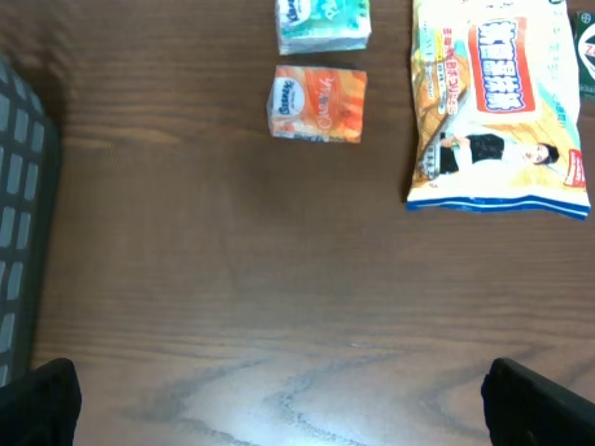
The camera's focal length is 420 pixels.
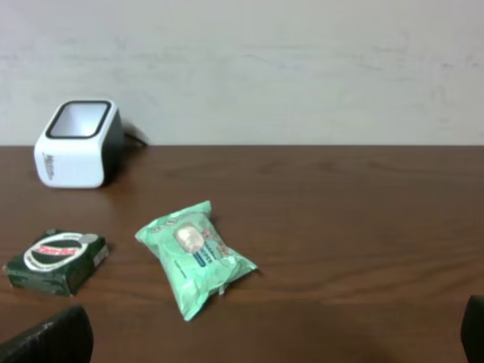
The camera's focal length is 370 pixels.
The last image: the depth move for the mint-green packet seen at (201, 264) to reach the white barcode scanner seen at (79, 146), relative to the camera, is farther
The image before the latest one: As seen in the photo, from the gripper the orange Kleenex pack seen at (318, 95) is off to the right.
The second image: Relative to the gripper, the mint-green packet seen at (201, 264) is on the left.
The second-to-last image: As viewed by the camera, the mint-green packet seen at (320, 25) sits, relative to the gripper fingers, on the right.
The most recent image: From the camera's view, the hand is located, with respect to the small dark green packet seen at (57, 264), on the right.
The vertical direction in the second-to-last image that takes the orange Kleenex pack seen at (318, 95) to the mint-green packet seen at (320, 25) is up.
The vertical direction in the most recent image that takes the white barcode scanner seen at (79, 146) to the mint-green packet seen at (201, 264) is down.
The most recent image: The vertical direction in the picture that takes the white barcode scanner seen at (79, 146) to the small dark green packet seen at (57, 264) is down.
